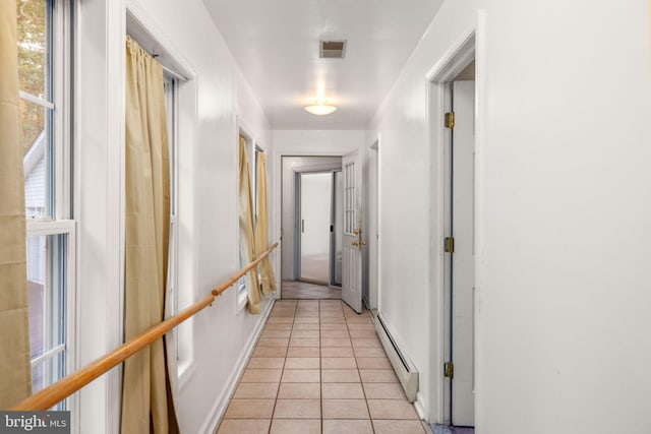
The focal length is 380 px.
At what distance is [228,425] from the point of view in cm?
238

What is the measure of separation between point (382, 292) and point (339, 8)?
291cm

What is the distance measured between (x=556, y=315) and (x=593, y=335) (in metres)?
0.16

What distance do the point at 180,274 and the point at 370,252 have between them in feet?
11.9

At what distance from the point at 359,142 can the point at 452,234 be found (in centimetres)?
357

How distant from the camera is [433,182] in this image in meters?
2.37

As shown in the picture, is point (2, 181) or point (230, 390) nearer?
point (2, 181)

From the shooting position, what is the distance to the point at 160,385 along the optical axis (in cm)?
142

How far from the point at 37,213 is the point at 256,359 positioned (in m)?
2.72

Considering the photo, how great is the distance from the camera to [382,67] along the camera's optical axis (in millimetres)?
3135

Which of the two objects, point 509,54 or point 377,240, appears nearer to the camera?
point 509,54

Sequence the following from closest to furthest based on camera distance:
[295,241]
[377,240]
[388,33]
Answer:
[388,33] < [377,240] < [295,241]

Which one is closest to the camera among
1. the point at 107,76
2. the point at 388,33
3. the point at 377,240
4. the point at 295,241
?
the point at 107,76

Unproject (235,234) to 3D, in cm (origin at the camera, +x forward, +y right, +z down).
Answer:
(297, -70, 13)

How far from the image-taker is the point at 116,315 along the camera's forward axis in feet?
4.00

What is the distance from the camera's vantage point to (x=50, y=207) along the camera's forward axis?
1109 mm

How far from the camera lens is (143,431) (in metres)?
1.30

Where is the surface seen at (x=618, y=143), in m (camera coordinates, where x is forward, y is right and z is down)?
(0.87, 0.67, -0.17)

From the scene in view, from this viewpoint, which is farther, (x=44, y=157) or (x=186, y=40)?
(x=186, y=40)

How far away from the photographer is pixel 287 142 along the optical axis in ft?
18.5

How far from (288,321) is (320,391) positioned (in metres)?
1.84

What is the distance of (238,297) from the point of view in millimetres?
3215

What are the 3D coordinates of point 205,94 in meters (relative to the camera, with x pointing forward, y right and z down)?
(2.21, -0.70, -0.72)
